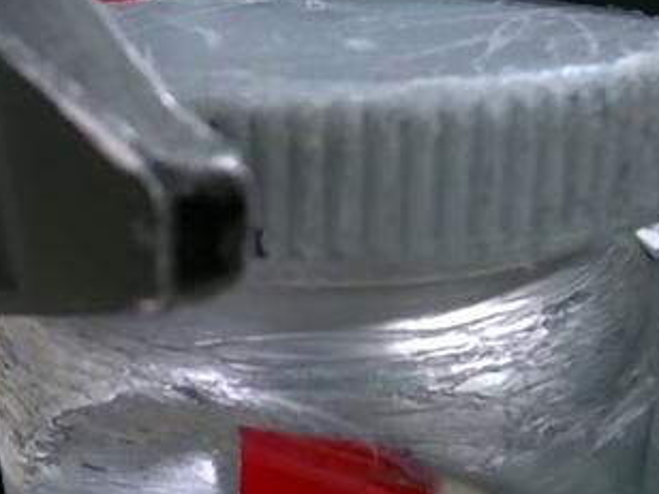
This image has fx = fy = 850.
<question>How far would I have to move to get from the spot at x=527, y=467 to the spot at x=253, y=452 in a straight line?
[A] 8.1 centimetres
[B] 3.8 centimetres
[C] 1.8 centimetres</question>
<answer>[C] 1.8 centimetres</answer>
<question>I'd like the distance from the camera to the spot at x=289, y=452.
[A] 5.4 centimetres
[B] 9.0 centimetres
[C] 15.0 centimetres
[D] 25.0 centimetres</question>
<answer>[A] 5.4 centimetres</answer>
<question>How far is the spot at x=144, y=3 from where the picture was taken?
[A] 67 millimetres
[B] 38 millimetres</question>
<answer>[A] 67 millimetres</answer>
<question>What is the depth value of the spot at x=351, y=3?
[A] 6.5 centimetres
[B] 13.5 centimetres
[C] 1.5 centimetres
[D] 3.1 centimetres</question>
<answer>[A] 6.5 centimetres</answer>
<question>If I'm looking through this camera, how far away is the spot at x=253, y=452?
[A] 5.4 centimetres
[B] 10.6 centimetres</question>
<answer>[A] 5.4 centimetres</answer>
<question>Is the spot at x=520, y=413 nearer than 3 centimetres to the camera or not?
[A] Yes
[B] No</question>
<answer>[B] No</answer>
